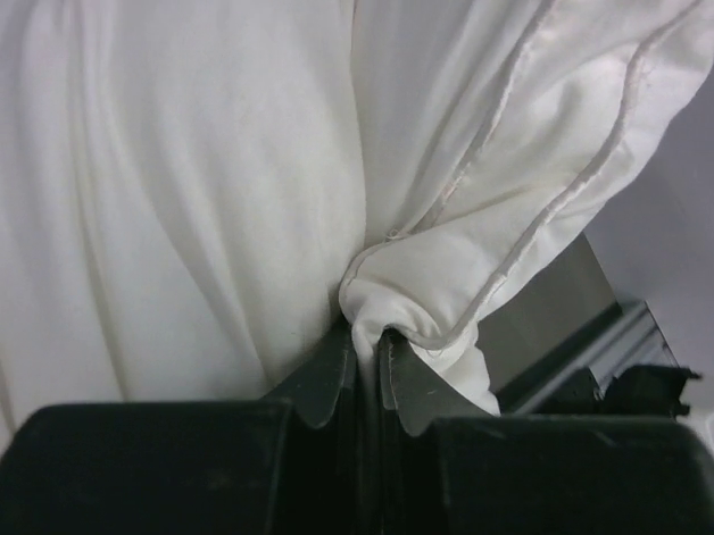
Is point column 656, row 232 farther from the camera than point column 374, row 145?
yes

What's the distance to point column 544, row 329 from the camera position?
roughly 55.2 centimetres

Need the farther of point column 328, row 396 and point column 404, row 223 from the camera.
point column 404, row 223

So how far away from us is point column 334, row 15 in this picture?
roughly 13.6 centimetres

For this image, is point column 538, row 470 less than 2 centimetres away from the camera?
no

